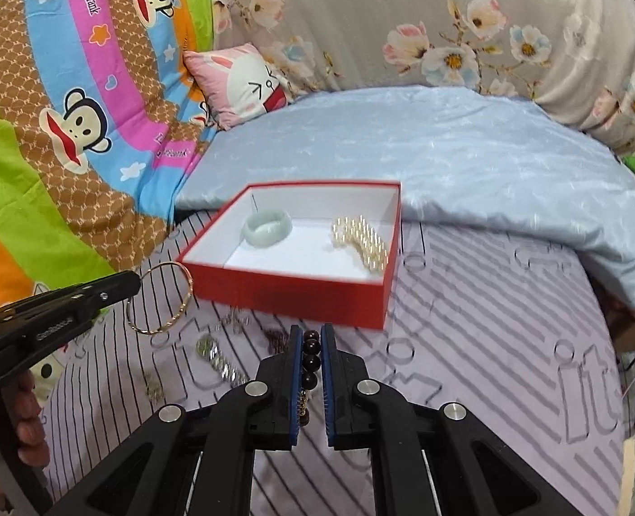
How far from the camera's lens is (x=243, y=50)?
85.1 cm

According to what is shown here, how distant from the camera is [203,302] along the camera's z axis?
0.32 m

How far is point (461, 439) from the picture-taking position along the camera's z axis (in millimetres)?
53

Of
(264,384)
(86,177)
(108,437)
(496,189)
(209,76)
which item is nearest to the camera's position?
(264,384)

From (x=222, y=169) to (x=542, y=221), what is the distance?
591 millimetres

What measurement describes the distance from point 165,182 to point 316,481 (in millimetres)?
588

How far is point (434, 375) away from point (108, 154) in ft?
2.32

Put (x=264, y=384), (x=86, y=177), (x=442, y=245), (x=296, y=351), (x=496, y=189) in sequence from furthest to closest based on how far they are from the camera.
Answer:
(x=86, y=177)
(x=496, y=189)
(x=442, y=245)
(x=296, y=351)
(x=264, y=384)

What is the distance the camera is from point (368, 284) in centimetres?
21.6

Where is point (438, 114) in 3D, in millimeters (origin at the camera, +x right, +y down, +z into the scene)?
(356, -422, 689)

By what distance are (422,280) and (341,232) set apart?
0.12 metres

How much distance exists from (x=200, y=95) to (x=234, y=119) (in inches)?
6.36

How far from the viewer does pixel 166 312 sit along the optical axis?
0.32m

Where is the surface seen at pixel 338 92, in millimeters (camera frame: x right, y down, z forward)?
(83, -650, 962)

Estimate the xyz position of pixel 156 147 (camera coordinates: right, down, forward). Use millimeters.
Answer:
(-390, -271, 561)

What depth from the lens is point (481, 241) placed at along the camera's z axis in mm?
320

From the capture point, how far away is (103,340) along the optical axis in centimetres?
28.4

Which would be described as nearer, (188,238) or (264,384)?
(264,384)

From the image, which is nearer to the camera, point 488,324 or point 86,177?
point 488,324

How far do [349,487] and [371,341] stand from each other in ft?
0.44

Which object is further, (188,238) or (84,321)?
(188,238)

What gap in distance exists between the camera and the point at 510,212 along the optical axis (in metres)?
0.31

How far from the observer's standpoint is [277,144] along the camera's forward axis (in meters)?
0.62
